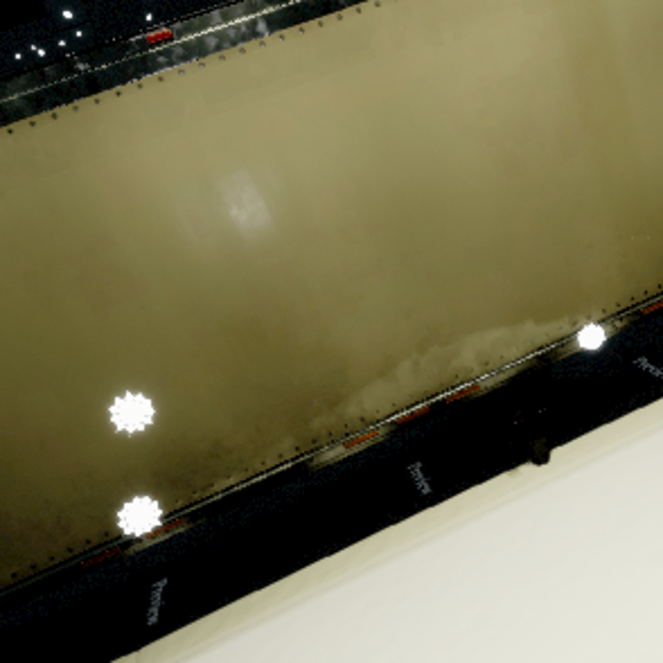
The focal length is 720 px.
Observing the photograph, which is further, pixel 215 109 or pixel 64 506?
pixel 64 506

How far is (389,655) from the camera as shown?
4.39 meters

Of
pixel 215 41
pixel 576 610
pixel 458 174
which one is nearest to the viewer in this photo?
pixel 576 610

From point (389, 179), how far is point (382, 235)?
36cm

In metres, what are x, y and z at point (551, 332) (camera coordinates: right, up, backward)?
(1.61, -0.01, -5.03)

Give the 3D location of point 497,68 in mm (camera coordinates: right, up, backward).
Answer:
(1074, 1667, -4544)

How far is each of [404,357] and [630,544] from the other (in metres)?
1.93

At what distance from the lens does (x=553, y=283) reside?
4.94 metres

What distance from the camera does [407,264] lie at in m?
4.79

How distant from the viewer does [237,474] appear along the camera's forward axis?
500 cm

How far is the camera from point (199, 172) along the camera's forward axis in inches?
177

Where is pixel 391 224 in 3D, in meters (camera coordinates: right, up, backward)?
(0.42, 0.69, -4.71)

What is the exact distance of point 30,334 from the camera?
15.2 feet

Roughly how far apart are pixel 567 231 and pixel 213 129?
238cm

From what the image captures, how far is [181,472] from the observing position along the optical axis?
4947 millimetres

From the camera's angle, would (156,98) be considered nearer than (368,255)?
Yes

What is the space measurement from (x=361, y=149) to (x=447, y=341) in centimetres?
139

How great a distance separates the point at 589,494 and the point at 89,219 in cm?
372

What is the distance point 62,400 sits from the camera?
474 centimetres

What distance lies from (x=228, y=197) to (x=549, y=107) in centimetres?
213

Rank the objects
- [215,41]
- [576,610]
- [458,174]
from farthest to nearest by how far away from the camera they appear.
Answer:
[458,174] > [215,41] > [576,610]

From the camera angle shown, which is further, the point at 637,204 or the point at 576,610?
the point at 637,204

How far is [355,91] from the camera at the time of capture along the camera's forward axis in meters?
4.49
